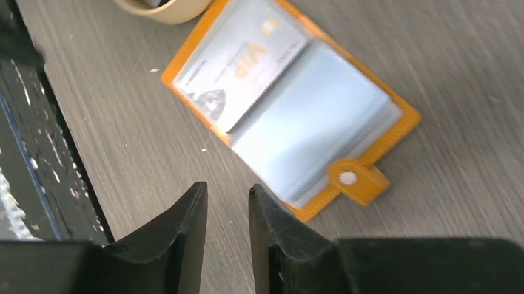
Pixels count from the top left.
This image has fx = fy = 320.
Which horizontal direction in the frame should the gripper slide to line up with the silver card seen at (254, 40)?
Right
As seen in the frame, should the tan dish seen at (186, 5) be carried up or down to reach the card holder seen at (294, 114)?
Down
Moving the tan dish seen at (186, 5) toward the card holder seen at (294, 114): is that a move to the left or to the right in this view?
Right
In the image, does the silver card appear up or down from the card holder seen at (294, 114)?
Up
